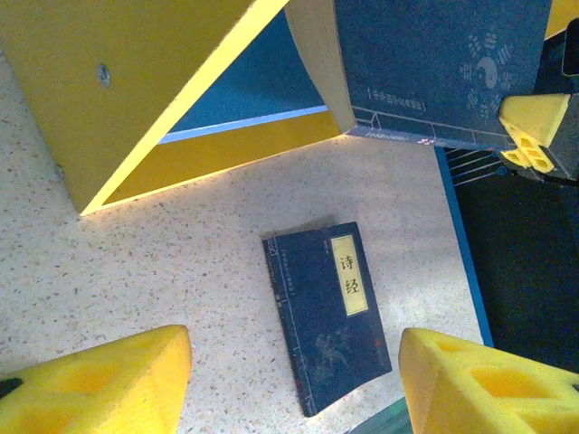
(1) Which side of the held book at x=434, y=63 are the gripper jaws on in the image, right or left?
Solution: Left.
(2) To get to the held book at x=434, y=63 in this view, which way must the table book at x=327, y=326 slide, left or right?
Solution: Right.
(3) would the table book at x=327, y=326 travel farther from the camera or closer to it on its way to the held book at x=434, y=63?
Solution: Closer.
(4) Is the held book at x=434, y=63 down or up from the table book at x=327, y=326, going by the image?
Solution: Up.
